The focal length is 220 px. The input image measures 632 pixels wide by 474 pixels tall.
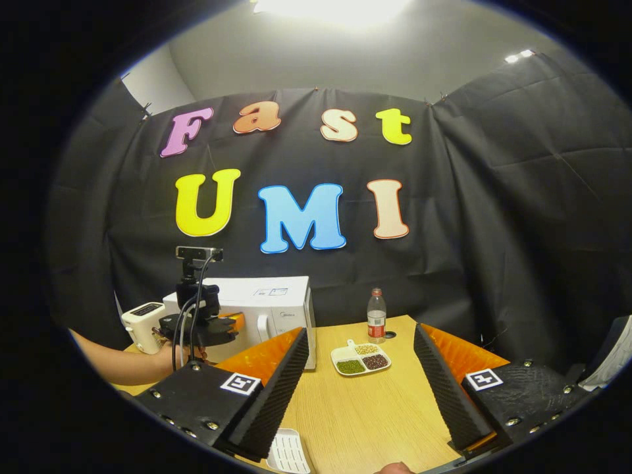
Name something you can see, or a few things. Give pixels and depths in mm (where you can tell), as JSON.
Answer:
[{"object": "wooden table", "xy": [362, 414]}, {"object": "microwave", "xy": [272, 305], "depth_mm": 464}, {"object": "cream toaster", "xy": [143, 326]}, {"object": "plate", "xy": [361, 359], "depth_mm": 492}, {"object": "plastic bottle", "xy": [377, 316], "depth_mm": 601}]

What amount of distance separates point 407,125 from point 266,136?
0.704 m

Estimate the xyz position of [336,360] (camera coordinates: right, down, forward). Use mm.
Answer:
(39, 394, 499)

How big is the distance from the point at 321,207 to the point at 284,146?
1.167 ft

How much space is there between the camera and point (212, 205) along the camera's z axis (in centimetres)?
81.2

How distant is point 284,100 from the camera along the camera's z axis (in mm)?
841

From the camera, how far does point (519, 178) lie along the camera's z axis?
1.494 feet

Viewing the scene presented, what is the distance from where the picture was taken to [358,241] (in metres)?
0.856

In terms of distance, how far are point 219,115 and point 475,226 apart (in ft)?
4.421

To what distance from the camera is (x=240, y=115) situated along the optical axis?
2.717 ft

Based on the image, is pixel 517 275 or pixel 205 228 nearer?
pixel 517 275

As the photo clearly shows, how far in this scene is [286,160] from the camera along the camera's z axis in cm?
84.4

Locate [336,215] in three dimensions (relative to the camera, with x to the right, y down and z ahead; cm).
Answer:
(8.4, -10.0, 85.6)

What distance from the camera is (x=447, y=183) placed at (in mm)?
816

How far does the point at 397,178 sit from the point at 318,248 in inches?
19.73

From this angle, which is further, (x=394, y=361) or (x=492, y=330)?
(x=492, y=330)

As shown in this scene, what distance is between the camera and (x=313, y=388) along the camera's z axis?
0.389 meters

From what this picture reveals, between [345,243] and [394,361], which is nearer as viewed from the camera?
[394,361]
